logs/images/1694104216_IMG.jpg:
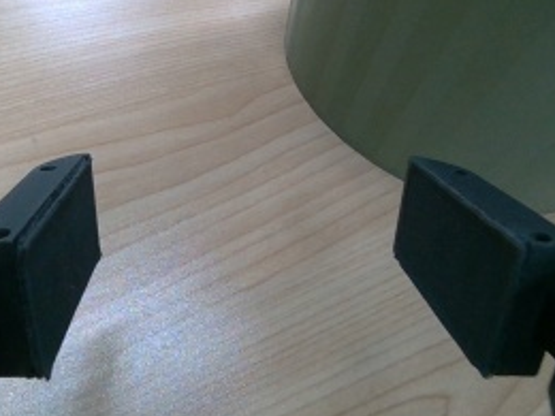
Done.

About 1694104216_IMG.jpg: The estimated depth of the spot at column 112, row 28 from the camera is 199 mm.
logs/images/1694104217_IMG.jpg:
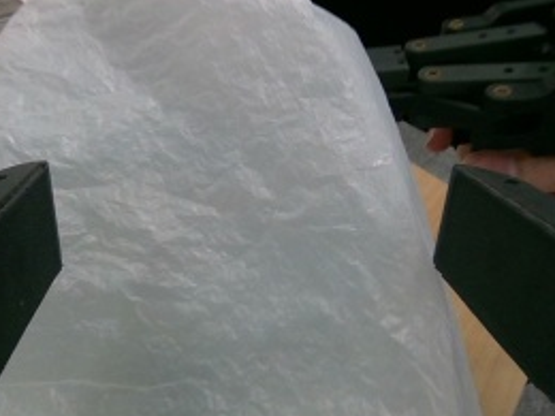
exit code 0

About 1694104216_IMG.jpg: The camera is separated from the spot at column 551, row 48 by 128 mm.
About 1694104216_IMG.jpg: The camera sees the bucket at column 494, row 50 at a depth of 134 mm.
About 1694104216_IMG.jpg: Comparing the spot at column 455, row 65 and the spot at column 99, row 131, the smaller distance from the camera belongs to the spot at column 455, row 65.
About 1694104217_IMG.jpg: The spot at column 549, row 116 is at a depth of 151 mm.
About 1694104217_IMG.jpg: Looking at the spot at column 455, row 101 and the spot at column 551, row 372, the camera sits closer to the spot at column 551, row 372.
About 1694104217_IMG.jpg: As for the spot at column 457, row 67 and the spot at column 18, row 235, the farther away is the spot at column 457, row 67.
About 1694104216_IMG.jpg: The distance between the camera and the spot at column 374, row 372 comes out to 140 mm.
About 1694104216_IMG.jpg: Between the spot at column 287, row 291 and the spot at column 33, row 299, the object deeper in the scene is the spot at column 287, row 291.
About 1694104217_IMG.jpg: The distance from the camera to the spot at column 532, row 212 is 80 mm.
